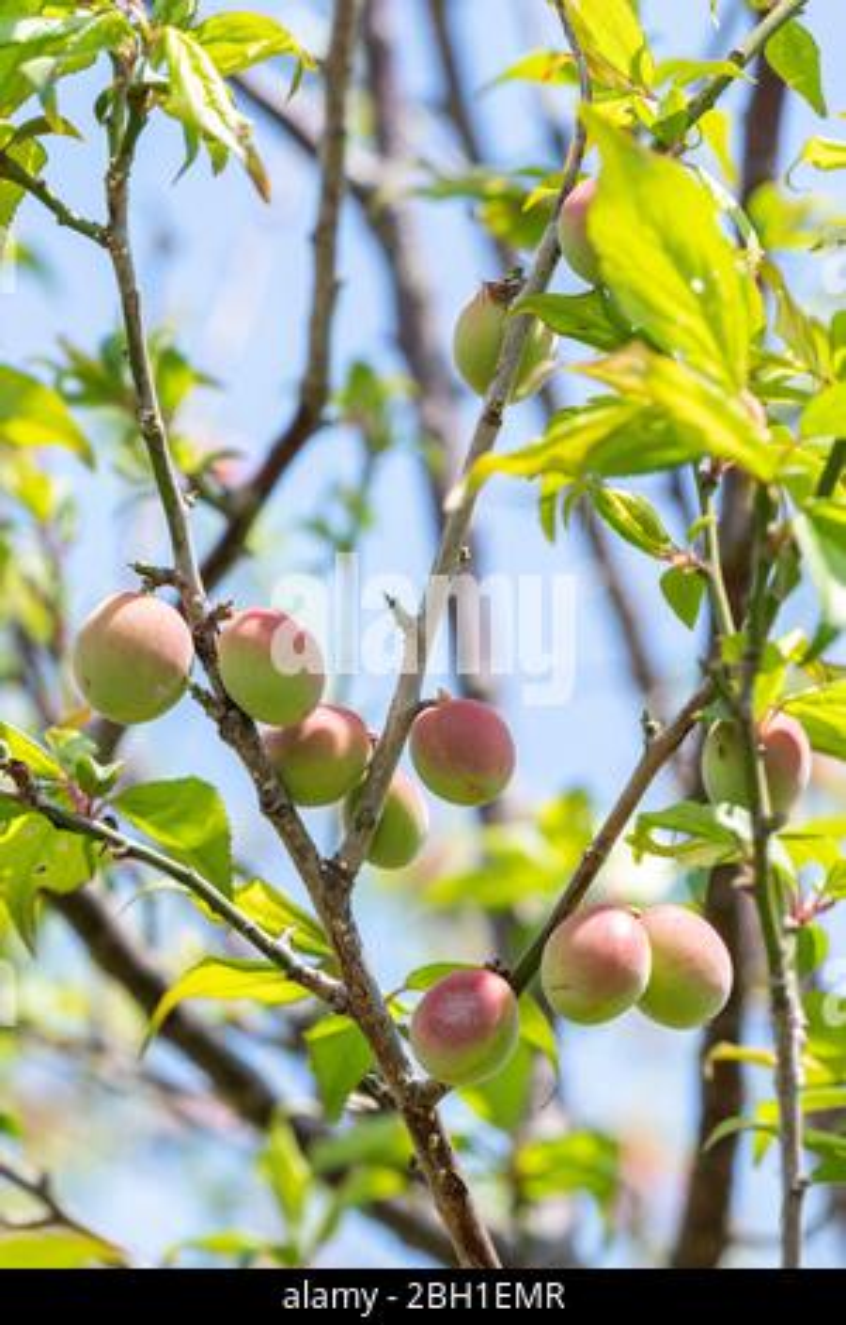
### closest to cam between the green leaf at (672, 260) and the spot at pixel (255, 734)? Tell me briefly.
Closer: the green leaf at (672, 260)

### I'd like the distance from the camera to the thin twig at (771, 911). (Unit: centimetres) Tell me briefly.
69.9 centimeters, roughly.

### What is the true 3D distance from the unripe plum at (133, 658) to the spot at pixel (807, 709), in centimetres? Tell me briefly.
Around 16.6 centimeters.

### Please tell me the depth of the unripe plum at (133, 658) as seen from the camera. (Unit: centimetres) Tell me briefly.
The depth is 77.0 centimeters.

### Distance of the spot at pixel (77, 804) from the lens, in centimetres? Tell me briefly.
Roughly 80.1 centimeters.

### Is the spot at pixel (703, 401) or is the spot at pixel (807, 709) the farther one from the camera? Tell me briefly.
It's the spot at pixel (807, 709).

